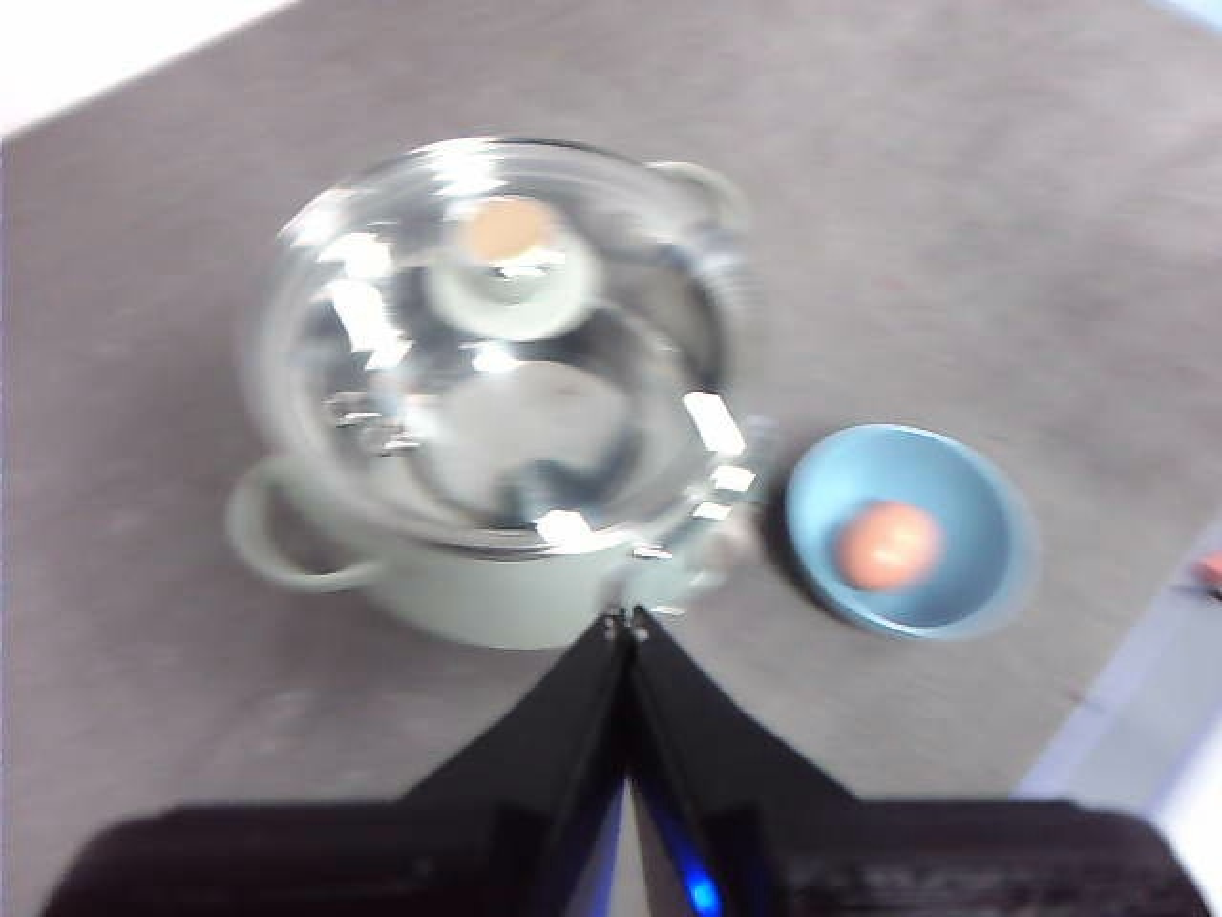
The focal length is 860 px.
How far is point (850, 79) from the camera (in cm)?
70.7
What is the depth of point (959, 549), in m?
0.47
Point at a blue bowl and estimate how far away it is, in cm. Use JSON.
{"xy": [871, 463], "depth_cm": 48.9}
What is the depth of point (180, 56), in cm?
69.4
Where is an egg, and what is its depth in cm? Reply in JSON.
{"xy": [888, 549], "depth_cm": 46.1}
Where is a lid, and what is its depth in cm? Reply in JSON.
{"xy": [493, 339], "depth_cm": 38.0}
